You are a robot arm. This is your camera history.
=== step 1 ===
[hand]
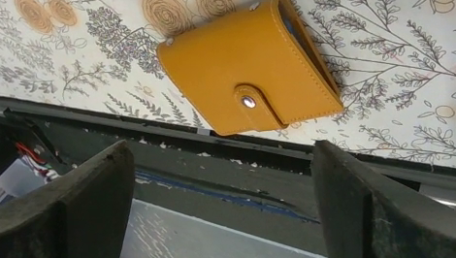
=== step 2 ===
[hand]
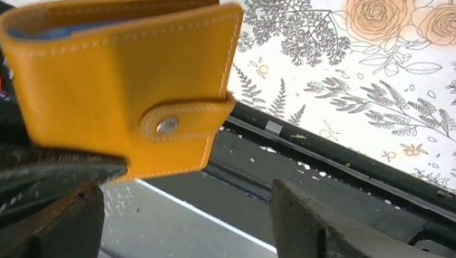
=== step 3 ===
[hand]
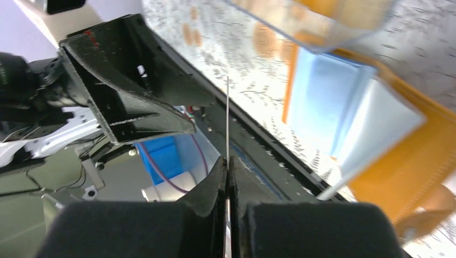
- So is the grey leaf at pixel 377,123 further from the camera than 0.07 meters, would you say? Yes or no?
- Yes.
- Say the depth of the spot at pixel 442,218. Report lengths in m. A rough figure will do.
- 0.13 meters.
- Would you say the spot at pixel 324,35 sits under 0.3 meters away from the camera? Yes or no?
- Yes.
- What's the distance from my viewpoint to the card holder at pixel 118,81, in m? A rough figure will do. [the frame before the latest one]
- 0.13 meters.
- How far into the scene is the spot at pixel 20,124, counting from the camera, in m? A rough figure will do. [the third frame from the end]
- 0.54 meters.
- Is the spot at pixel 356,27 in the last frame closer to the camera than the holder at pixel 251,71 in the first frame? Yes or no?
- Yes.
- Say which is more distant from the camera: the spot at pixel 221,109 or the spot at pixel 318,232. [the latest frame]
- The spot at pixel 221,109.
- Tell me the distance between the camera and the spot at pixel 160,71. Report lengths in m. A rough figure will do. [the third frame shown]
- 0.25 meters.
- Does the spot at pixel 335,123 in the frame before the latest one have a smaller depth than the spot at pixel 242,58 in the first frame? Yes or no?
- No.
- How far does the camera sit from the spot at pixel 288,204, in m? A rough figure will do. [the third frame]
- 0.03 meters.
